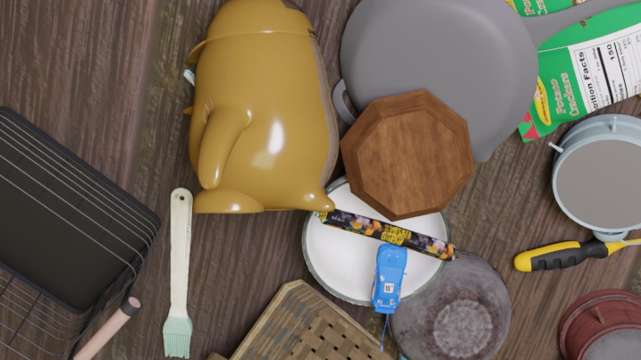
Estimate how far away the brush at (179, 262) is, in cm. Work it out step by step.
Opposite edges: (178, 187), (177, 358)
Real span across the view ≈ 19.2 cm
Span in pixels = √((178 - 177)² + (358 - 187)²) = 171 px
Focal length ≈ 820 px
Distance from the camera = focal length · real span / span in pixels = 820 · 19.2 / 171 = 92.1 cm
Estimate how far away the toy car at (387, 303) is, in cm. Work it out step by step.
Opposite edges: (398, 245), (381, 349)
Real span across the view ≈ 10.7 cm
Span in pixels = √((398 - 381)² + (349 - 245)²) = 105 px
Distance from the camera = focal length · real span / span in pixels = 820 · 10.7 / 105 = 83.6 cm
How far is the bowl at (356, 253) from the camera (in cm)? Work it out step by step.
Opposite edges: (303, 224), (436, 274)
Real span across the view ≈ 15.0 cm
Span in pixels = √((436 - 303)² + (274 - 224)²) = 142 px
Distance from the camera = focal length · real span / span in pixels = 820 · 15.0 / 142 = 86.6 cm
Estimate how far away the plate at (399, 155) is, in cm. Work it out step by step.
Opposite edges: (344, 169), (471, 143)
Real span across the view ≈ 12.4 cm
Span in pixels = √((471 - 344)² + (169 - 143)²) = 130 px
Distance from the camera = focal length · real span / span in pixels = 820 · 12.4 / 130 = 78.2 cm
